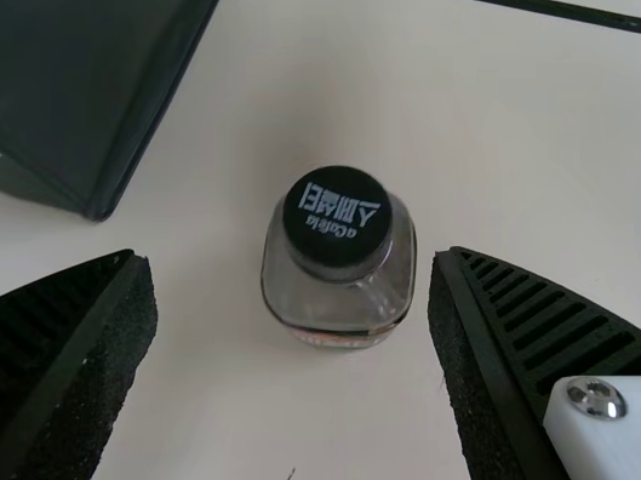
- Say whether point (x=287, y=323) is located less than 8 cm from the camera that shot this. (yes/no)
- No
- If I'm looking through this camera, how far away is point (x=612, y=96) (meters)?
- 0.353 m
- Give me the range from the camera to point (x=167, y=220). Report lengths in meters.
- 0.336 m
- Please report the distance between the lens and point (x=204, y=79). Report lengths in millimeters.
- 370 mm
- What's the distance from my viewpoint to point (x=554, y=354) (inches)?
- 3.3 in
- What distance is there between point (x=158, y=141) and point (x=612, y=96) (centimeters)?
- 34.9 cm
